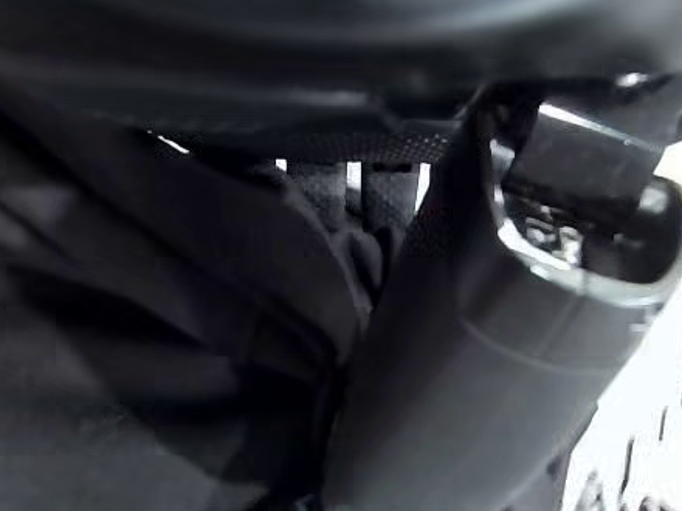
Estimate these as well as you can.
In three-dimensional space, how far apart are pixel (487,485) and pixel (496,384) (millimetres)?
Around 22 mm.

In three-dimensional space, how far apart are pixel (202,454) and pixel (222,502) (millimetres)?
Around 10 mm.

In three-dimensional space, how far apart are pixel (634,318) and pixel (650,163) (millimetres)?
Around 21 mm.

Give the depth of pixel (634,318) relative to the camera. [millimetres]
Around 59 mm.

